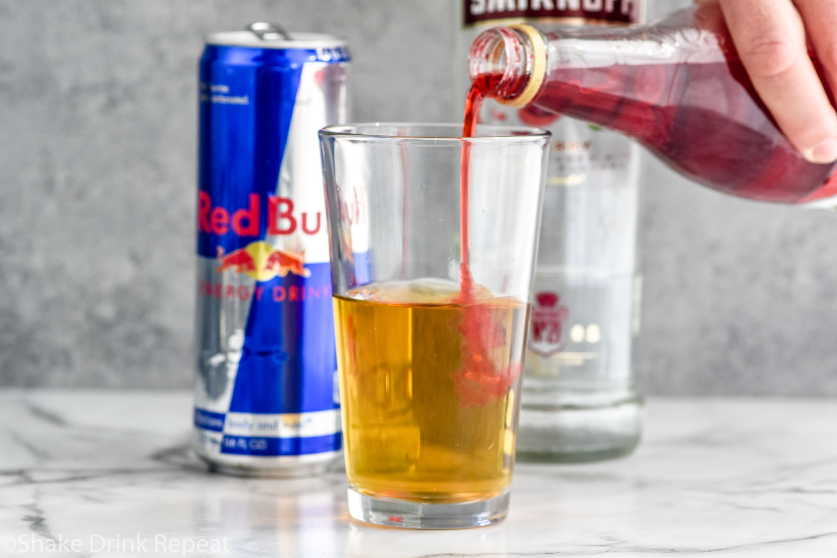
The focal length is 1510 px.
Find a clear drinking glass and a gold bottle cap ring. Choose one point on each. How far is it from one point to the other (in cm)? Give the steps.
Clear drinking glass: pixel (430, 314), depth ≈ 54.9 cm
Gold bottle cap ring: pixel (535, 69), depth ≈ 58.0 cm
Difference in the image plane ≈ 10.2 cm
Depth difference = 58.0 − 54.9 = 3.1 cm
Distance = √(difference in the image plane² + depth difference²) = √(10.2² + 3.1²) = 10.7 cm
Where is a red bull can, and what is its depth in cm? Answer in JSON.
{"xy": [265, 254], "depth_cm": 62.4}
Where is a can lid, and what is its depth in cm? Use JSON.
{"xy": [273, 38], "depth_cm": 61.9}
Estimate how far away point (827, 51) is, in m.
0.600
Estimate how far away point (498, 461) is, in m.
0.565
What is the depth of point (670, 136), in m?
0.635
